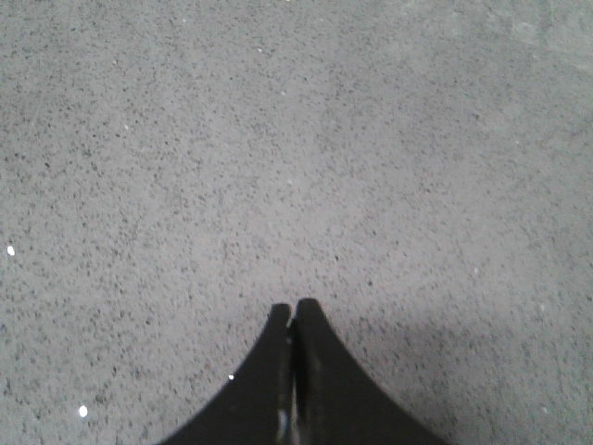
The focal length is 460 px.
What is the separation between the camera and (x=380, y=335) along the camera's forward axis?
11.03 inches

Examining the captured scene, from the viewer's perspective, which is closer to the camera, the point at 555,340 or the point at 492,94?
the point at 555,340

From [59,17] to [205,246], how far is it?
242 millimetres

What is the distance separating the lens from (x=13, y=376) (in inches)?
9.77

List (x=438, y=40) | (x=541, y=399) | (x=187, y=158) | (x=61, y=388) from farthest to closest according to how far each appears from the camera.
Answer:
1. (x=438, y=40)
2. (x=187, y=158)
3. (x=541, y=399)
4. (x=61, y=388)

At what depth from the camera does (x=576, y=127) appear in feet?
1.25

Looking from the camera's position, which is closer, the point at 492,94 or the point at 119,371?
the point at 119,371

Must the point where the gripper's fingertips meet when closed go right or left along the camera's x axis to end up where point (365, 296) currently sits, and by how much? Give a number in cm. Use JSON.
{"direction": "right", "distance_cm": 4.3}

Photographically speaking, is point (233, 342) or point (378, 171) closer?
point (233, 342)

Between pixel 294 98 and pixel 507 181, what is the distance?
0.574ft

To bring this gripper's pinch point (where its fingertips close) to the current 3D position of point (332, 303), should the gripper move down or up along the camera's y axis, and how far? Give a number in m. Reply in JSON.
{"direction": "down", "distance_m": 0.026}

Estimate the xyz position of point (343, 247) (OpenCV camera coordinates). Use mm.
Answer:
(33, 24, 306)

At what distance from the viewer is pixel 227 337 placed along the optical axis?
27.0cm

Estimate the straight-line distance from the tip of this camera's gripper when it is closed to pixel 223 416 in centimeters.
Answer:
5.1

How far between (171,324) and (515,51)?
375 mm

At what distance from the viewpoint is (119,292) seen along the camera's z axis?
276 millimetres

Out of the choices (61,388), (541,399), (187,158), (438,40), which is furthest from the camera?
(438,40)

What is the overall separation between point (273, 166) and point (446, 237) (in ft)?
0.43

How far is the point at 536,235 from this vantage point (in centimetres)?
32.7

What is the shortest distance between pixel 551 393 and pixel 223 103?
295mm

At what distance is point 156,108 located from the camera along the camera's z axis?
1.130 ft

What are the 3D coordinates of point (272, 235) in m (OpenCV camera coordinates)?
(-0.014, 0.016, 0.305)

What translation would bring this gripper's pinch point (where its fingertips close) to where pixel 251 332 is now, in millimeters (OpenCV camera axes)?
(-28, 40, 156)

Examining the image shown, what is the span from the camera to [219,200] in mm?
313

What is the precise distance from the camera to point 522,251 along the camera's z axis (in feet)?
1.05

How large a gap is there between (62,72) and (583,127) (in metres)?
0.42

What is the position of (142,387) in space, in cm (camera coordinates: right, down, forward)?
(-8.3, 9.6, 25.3)
